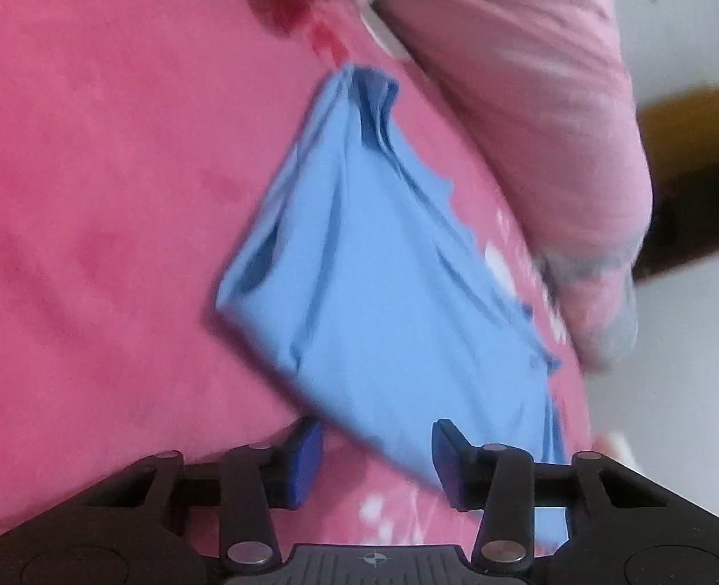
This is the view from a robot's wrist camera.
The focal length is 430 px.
What depth would a depth sensor at the camera report for point [649, 65]?
A. 1885.2 cm
B. 864.6 cm
C. 396.5 cm
D. 181.9 cm
D
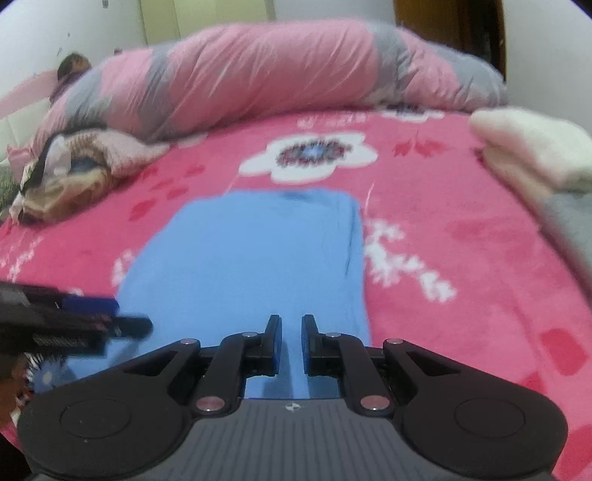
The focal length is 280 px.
What depth would a depth sensor at the camera report for point [393, 303]?
A. 9.0 cm
B. 20.0 cm
C. 13.4 cm
B
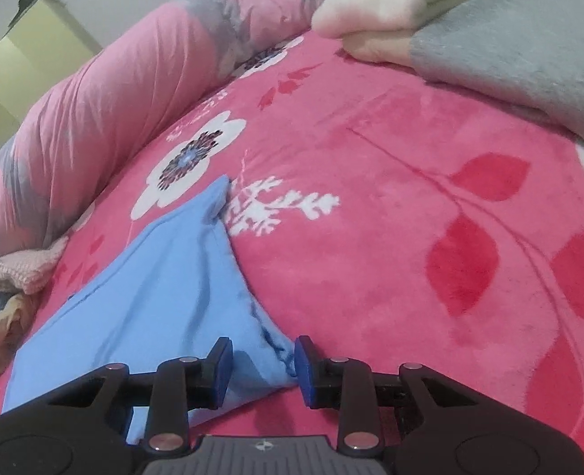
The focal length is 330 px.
What depth would a depth sensor at the camera report for point [278, 373]?
A. 8.5 cm
B. 14.3 cm
C. 24.1 cm
B
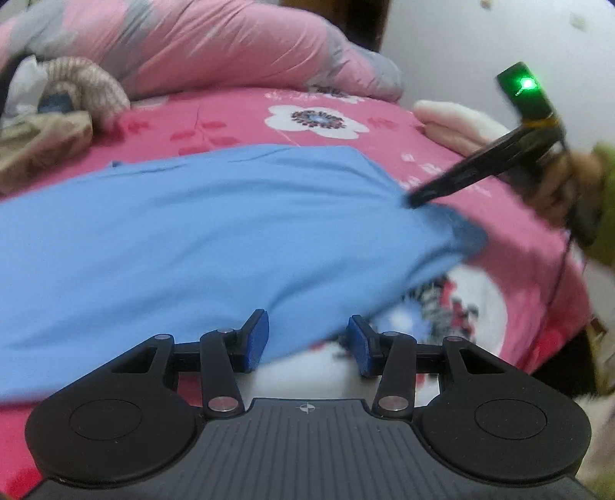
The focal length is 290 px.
What depth would a depth sensor at the camera report for point [300, 149]?
A. 37.5 cm
B. 75.6 cm
C. 18.6 cm
A
